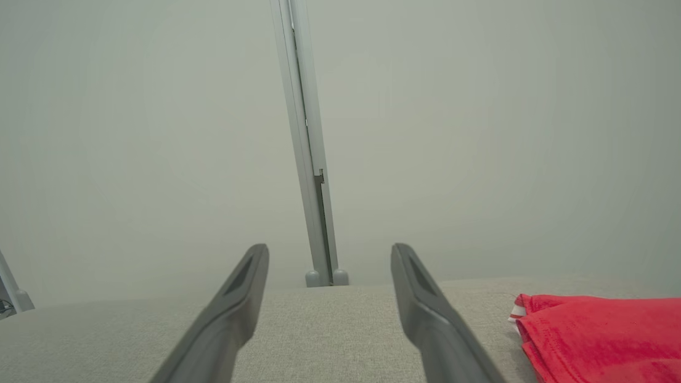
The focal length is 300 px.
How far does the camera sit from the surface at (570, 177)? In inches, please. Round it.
26 in from the camera.
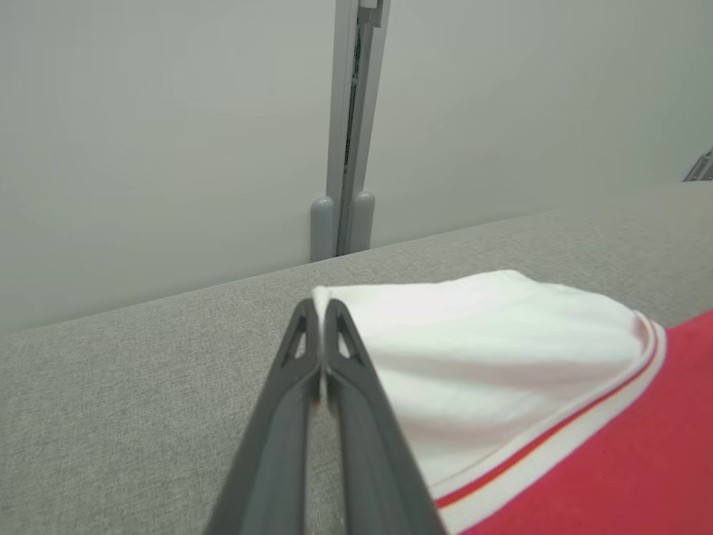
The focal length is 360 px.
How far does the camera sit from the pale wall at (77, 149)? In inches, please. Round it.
15 in from the camera.
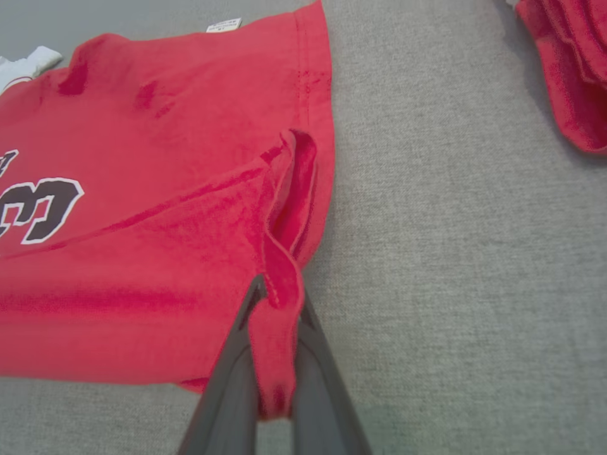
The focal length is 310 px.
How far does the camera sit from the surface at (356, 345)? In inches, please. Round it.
4 in from the camera.
